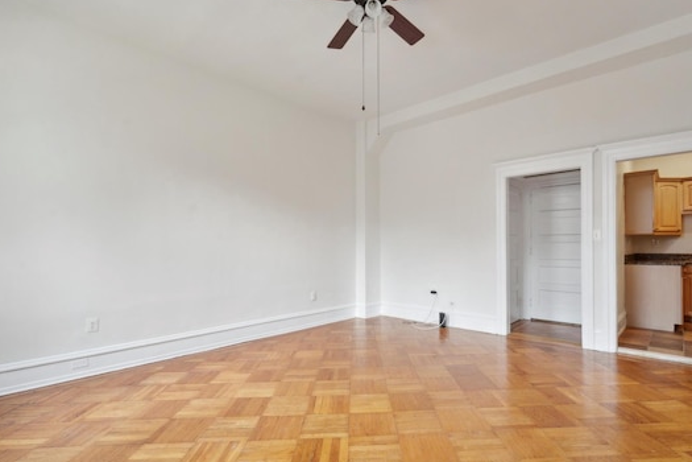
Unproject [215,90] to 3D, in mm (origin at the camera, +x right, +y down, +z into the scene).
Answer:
(-1414, -1539, 4091)

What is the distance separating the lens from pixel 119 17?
10.3 feet

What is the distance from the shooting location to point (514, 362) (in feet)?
10.4

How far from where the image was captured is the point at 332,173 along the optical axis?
5.26 m

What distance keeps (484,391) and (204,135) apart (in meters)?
3.69

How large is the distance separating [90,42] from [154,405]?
10.1 feet

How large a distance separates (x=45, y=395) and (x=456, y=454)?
3.01 meters

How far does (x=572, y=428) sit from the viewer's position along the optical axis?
6.40ft

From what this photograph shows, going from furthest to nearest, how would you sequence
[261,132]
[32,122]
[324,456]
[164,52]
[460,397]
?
[261,132] → [164,52] → [32,122] → [460,397] → [324,456]

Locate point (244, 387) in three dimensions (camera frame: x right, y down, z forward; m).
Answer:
(-0.79, 1.24, 2.82)

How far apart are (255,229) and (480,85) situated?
3180 mm

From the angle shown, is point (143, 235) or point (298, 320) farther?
point (298, 320)

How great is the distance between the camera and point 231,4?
2.90 meters

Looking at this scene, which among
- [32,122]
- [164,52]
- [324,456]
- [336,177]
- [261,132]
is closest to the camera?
[324,456]

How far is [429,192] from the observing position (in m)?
5.02

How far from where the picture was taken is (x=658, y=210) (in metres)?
4.78

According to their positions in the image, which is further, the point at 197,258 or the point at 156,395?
the point at 197,258

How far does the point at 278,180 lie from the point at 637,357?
4384 mm

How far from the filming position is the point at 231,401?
8.40ft

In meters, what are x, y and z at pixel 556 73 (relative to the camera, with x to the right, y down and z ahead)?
(2.16, -1.60, 3.48)

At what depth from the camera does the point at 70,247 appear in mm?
3146

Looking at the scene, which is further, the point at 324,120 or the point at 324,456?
the point at 324,120

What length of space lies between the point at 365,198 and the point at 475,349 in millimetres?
2761
